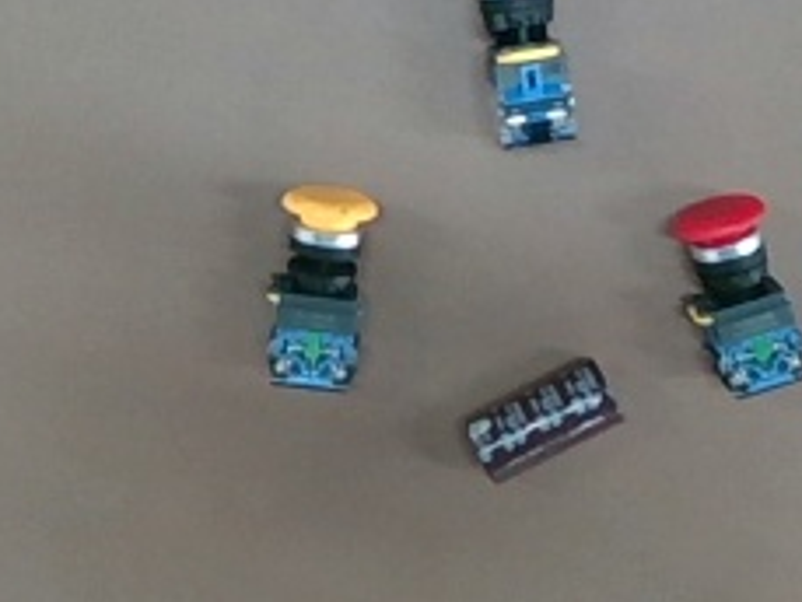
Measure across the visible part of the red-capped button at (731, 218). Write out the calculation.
Actual size ≈ 3.6 cm
Opposite edges: (674, 230), (763, 212)
Size in pixels = √((763 - 674)² + (230 - 212)²) = 91 px
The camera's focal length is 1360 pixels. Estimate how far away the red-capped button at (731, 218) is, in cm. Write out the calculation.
Depth = focal length · actual size / size in pixels = 1360 · 3.6 / 91 = 53.8 cm
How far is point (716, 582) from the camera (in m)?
0.60
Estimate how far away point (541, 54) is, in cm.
53.2
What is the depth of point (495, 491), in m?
0.59
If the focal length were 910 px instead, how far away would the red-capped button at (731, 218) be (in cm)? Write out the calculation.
Depth = focal length · actual size / size in pixels = 910 · 3.6 / 91 = 36.0 cm
